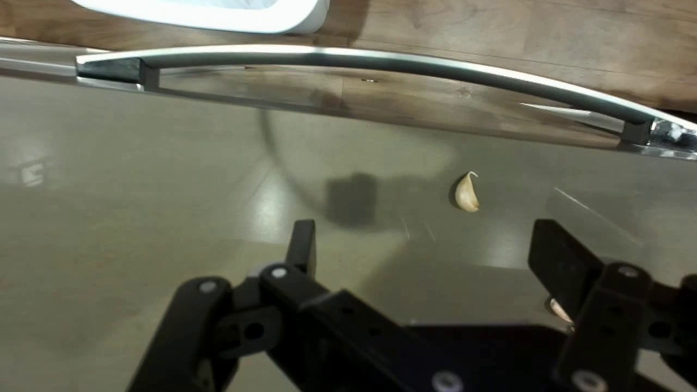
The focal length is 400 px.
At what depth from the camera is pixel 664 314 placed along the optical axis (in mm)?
112

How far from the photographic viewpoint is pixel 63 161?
0.261 m

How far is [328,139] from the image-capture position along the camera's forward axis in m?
0.257

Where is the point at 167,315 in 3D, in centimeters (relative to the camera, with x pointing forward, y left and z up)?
(9.7, 4.4, -2.9)

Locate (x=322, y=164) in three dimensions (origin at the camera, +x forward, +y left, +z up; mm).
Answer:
(263, 19, 22)

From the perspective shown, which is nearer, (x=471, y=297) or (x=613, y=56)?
(x=471, y=297)

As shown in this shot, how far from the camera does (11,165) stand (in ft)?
0.858

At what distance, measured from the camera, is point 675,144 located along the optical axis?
0.358 m

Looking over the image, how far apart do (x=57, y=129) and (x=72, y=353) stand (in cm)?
17.5

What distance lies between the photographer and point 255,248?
0.923 feet

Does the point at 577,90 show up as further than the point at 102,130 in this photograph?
Yes

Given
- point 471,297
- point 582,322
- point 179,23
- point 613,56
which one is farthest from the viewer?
point 613,56

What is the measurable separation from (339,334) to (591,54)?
4.337ft

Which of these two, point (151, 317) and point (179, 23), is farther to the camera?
point (179, 23)

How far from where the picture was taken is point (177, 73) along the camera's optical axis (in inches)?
13.95

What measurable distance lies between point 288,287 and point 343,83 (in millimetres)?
923

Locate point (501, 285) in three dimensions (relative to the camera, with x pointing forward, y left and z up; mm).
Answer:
(292, -110, -65)

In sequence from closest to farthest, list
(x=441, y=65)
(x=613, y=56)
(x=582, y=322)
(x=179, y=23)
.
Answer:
1. (x=582, y=322)
2. (x=441, y=65)
3. (x=179, y=23)
4. (x=613, y=56)

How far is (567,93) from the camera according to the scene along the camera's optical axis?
13.73 inches

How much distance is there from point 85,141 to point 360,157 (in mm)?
178

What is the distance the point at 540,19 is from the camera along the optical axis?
1.100 metres

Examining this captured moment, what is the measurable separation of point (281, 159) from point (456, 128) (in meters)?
0.116

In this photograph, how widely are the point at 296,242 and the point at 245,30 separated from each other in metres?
0.509
